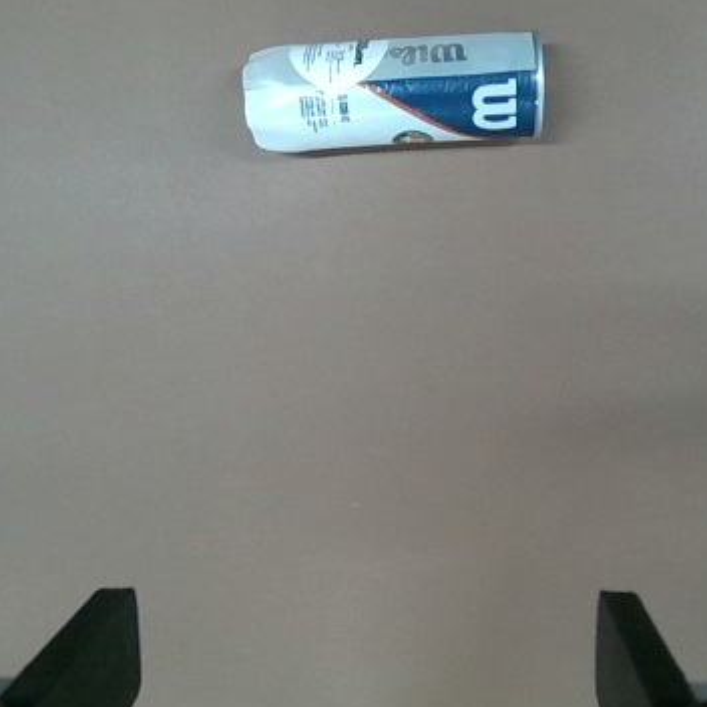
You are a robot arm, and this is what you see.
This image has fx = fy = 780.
i wonder if the can at 360,93 is wider than 1.4 inches
Return JSON. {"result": true}
Please report the distance between the lens and the can at 360,93. (in inches) Return JSON. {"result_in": 21.1}
how big is the can at 360,93 lengthwise
(in inches) Return JSON. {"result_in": 8.1}
